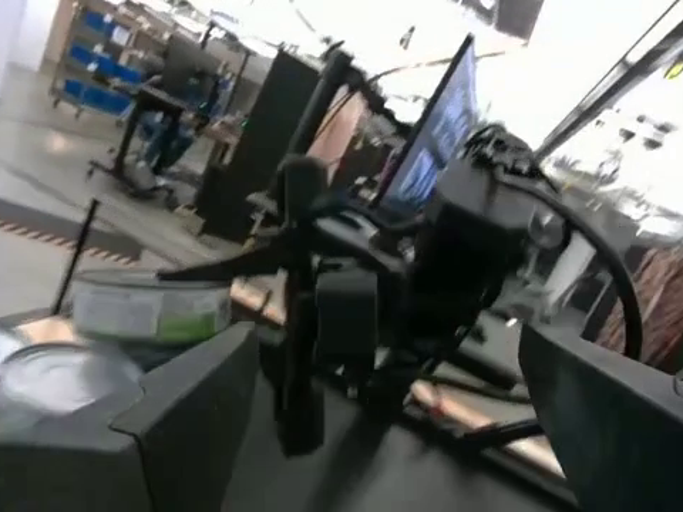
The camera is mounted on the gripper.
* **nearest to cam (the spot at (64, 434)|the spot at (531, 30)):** spot at (64, 434)
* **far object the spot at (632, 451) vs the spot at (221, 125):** spot at (221, 125)
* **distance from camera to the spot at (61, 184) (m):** 3.66
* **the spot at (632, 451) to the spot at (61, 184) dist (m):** 4.28
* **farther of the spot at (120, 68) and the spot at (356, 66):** spot at (120, 68)
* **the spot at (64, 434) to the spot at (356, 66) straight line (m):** 1.14
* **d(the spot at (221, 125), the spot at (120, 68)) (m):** 1.51
